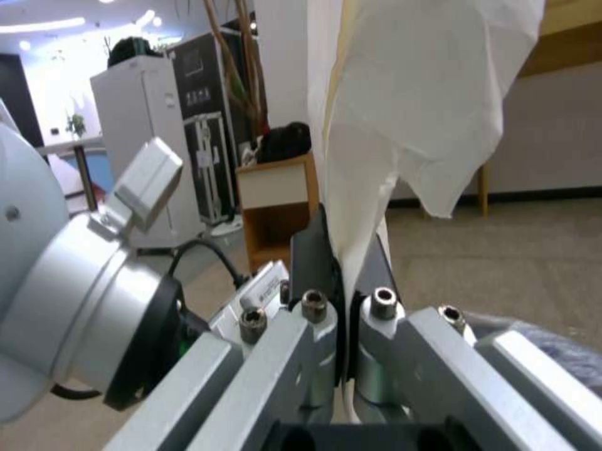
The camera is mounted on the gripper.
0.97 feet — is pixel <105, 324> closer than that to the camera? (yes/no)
Yes
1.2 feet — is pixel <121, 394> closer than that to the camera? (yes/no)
Yes
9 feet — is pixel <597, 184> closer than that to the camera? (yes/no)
Yes
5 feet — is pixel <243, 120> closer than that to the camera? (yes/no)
No
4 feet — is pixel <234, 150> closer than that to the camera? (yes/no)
No
